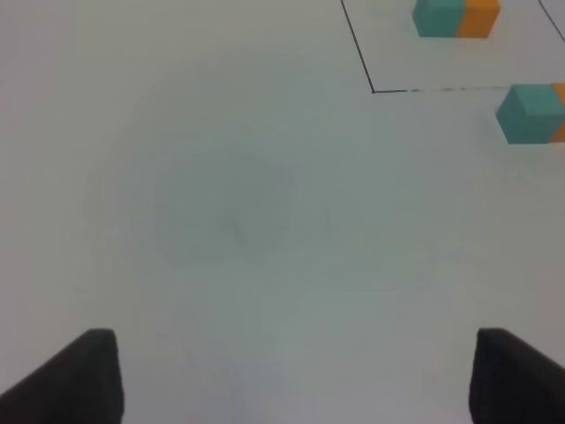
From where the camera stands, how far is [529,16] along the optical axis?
62.6 centimetres

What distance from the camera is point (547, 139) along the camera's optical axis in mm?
506

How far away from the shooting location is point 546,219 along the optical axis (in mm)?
454

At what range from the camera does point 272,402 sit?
35.4 cm

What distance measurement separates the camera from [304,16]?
0.60m

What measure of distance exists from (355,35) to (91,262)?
36.9cm

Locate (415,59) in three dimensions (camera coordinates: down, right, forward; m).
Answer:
(-0.158, 0.141, 0.570)

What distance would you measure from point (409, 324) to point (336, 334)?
54mm

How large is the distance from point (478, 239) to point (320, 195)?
13.3 cm

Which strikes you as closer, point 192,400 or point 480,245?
point 192,400

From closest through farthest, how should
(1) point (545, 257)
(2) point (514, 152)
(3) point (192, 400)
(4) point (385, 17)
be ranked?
(3) point (192, 400) → (1) point (545, 257) → (2) point (514, 152) → (4) point (385, 17)

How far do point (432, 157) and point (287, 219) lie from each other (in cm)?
15.1

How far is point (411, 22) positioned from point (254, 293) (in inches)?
15.00

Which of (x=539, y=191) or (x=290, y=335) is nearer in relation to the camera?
(x=290, y=335)

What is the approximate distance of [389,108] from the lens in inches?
20.65

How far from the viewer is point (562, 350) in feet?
1.27

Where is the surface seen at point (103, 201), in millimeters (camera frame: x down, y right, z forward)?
(-6, -146, 442)

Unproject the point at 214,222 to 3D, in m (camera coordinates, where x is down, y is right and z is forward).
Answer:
(0.011, -0.055, 0.435)

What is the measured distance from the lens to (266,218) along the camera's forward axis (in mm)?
440

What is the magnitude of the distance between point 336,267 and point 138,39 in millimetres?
331

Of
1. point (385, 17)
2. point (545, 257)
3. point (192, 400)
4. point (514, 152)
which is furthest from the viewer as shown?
point (385, 17)

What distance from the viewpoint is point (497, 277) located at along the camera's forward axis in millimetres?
418

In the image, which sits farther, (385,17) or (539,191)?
(385,17)
